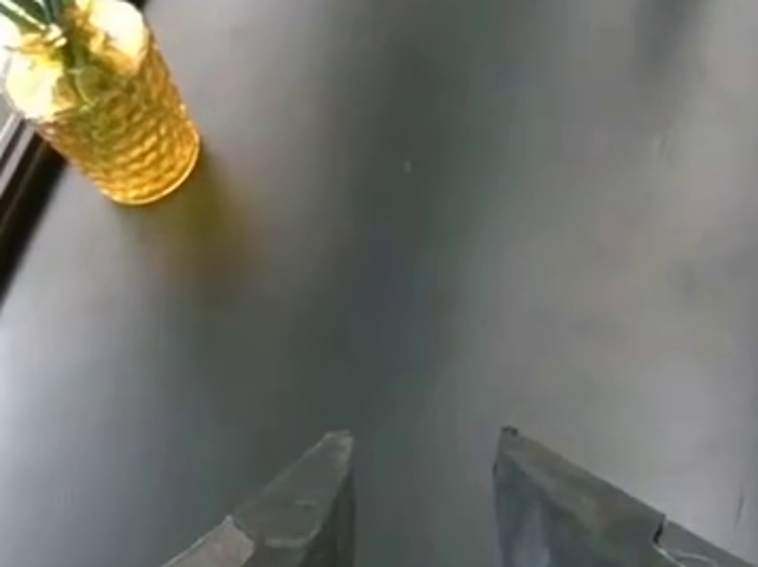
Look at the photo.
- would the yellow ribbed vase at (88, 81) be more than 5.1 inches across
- no
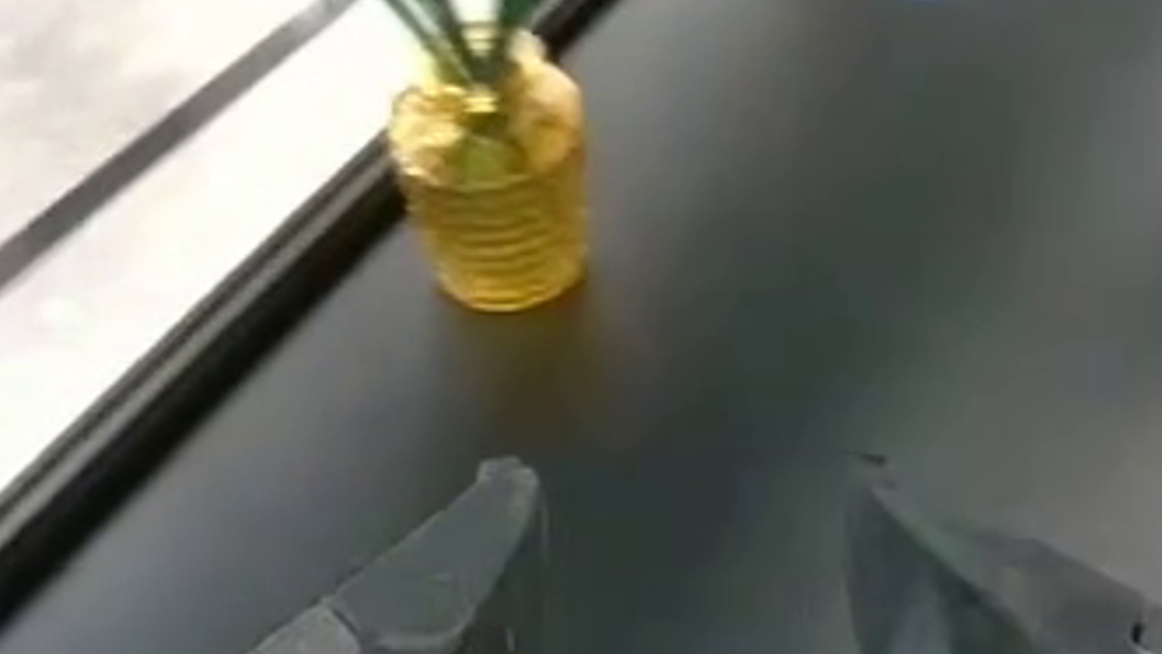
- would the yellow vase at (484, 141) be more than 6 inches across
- no
